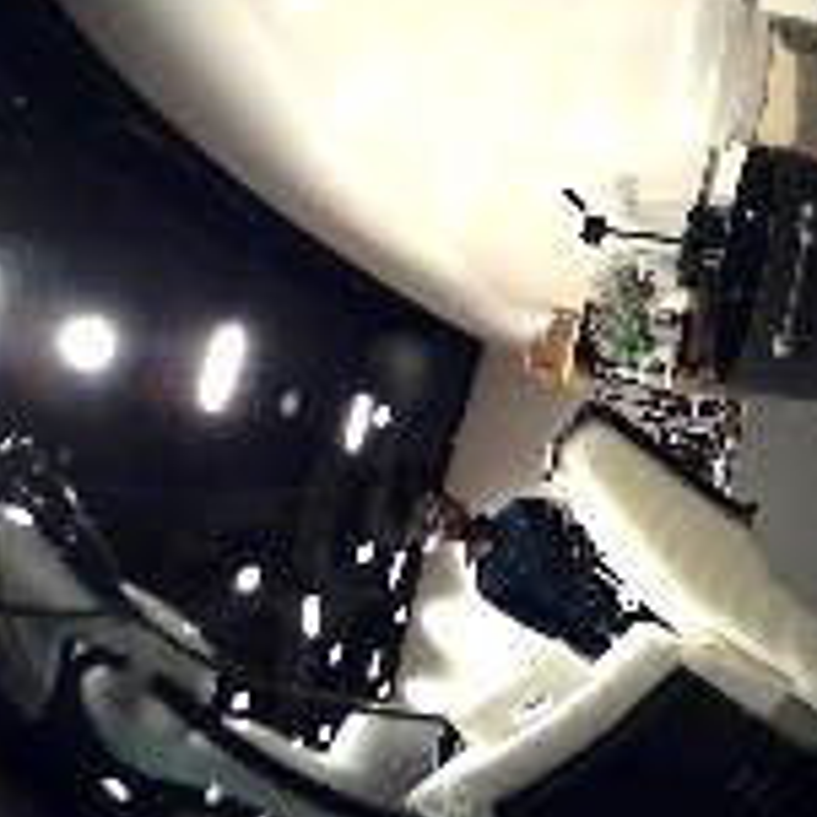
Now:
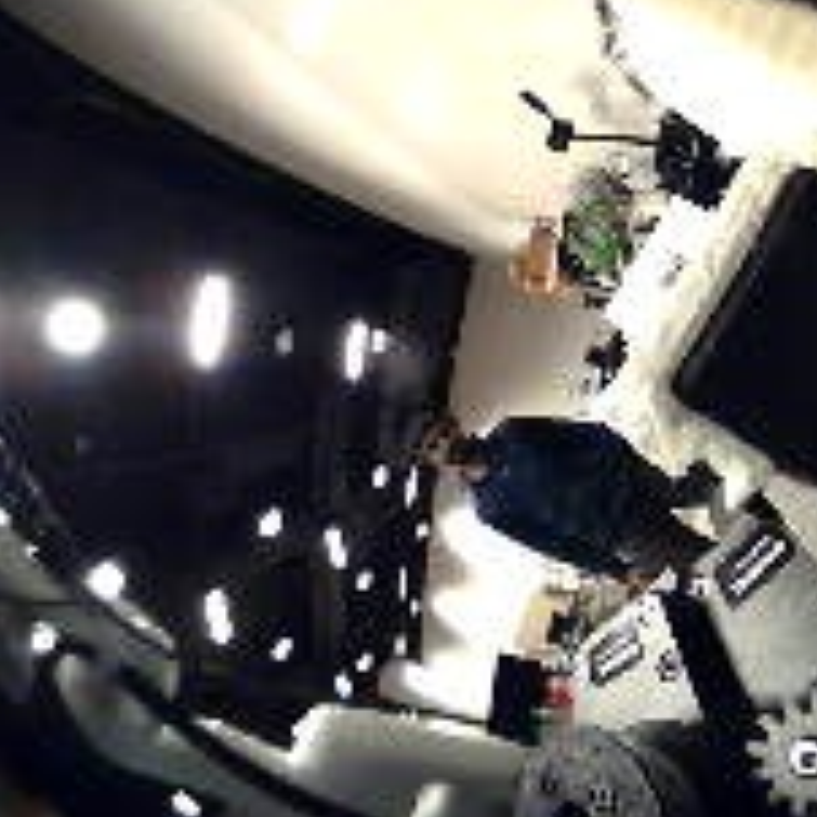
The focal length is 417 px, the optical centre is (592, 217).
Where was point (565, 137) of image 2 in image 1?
[597, 231]
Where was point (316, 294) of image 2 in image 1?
[327, 360]
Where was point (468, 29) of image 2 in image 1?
[522, 130]
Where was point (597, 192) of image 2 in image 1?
[621, 285]
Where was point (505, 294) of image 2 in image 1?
[515, 383]
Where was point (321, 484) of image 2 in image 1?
[306, 549]
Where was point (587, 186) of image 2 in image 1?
[612, 278]
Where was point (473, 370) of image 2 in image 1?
[474, 457]
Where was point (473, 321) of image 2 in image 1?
[478, 408]
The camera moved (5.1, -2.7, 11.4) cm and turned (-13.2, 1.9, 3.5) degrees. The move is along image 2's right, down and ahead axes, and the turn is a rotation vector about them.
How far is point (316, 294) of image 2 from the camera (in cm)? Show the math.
Same point in image 1: (327, 360)
Lens distortion: too large to triangulate
Estimated depth ≈ 386.9 cm
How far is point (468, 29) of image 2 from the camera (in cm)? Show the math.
Same point in image 1: (522, 130)
Lens distortion: too large to triangulate
Estimated depth ≈ 96.2 cm
